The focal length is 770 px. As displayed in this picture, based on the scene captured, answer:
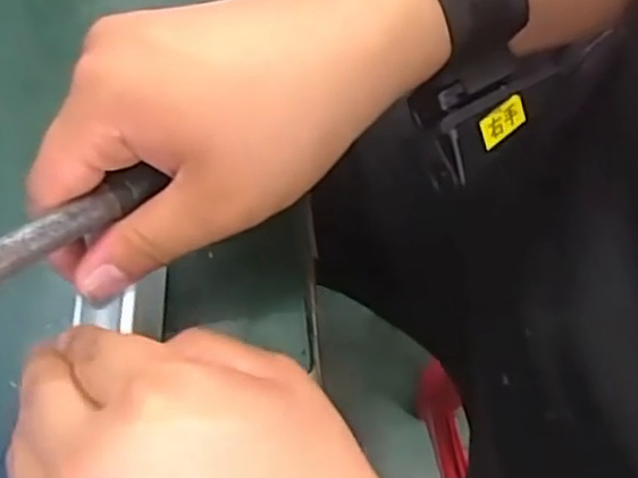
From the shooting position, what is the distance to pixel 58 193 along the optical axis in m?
0.27

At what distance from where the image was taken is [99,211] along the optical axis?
0.911 feet

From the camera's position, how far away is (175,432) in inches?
7.92

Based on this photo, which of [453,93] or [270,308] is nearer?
[453,93]

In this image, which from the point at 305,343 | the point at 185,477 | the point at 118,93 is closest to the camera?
the point at 185,477

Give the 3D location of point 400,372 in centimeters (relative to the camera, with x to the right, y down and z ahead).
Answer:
(11.0, 18.2, 103.8)

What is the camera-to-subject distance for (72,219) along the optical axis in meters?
0.27

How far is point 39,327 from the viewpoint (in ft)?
1.10

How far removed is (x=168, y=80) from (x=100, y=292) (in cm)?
8.4

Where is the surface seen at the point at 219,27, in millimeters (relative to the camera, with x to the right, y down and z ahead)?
(-33, -71, 266)

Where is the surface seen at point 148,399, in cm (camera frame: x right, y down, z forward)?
(-4.5, 4.2, 20.2)

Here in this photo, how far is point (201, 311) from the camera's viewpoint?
1.083 ft

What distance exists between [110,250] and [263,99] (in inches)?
3.13

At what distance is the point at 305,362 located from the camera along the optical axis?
12.52 inches

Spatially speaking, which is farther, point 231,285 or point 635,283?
point 231,285

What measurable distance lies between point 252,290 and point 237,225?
0.06 m

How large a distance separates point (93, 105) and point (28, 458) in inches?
4.37

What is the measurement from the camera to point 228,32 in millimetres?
265

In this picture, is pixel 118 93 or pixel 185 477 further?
pixel 118 93

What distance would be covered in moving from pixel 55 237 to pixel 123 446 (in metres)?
0.10

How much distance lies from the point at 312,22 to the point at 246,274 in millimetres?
116

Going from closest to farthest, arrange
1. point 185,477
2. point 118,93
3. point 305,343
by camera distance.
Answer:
1. point 185,477
2. point 118,93
3. point 305,343

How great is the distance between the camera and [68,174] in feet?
0.88
